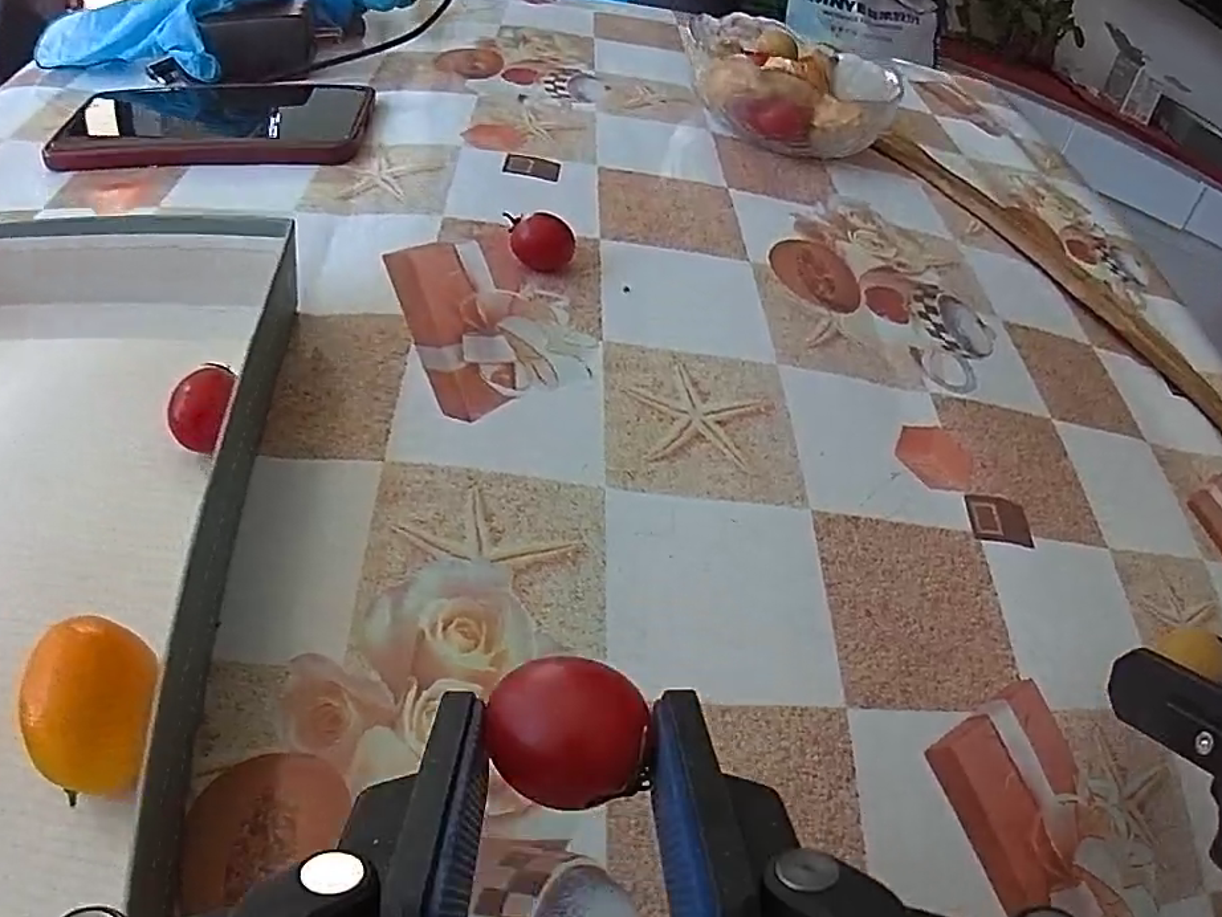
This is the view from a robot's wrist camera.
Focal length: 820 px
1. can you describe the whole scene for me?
a gripper is holding a small red tomato over a table with a checkered cloth printed with starfish, roses and gift boxes. a shallow tray on the left holds a red tomato and an orange fruit, and another tomato sits on the cloth. farther back there's a phone, something blue and crumpled, a clear bowl of mixed items and a long wooden stick.
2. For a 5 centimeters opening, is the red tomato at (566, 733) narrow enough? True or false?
true
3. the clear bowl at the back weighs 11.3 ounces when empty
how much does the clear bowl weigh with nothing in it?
11.3 ounces
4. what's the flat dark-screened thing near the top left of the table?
a phone with a reddish case
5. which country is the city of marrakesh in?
morocco
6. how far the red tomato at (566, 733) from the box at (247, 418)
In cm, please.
14.0
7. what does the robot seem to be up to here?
it looks like it's picking up small fruits or tomatoes and sorting them into the shallow tray on the left.
